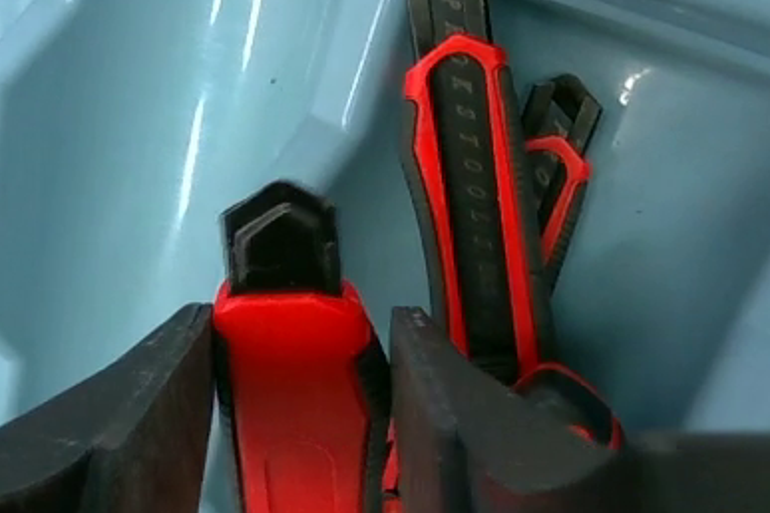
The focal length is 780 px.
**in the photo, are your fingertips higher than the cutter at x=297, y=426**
yes

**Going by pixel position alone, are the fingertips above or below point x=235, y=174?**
below

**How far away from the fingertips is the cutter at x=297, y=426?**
about 2.1 centimetres

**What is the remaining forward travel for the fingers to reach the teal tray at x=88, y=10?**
about 14.5 centimetres

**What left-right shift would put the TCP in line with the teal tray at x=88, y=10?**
left 7.7 centimetres

